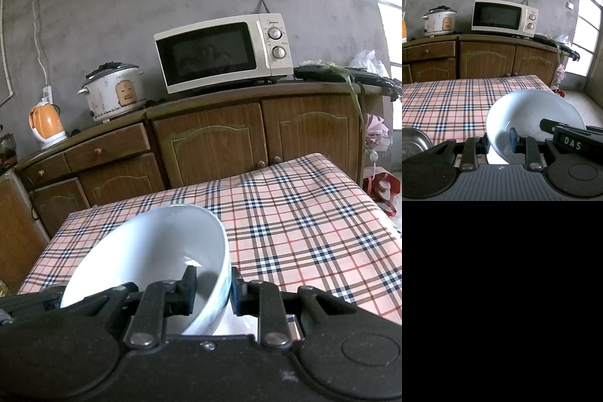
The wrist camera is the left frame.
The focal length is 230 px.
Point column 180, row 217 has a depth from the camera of 161 mm.
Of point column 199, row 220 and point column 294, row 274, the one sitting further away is point column 294, row 274.
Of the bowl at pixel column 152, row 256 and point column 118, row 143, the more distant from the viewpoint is point column 118, row 143.
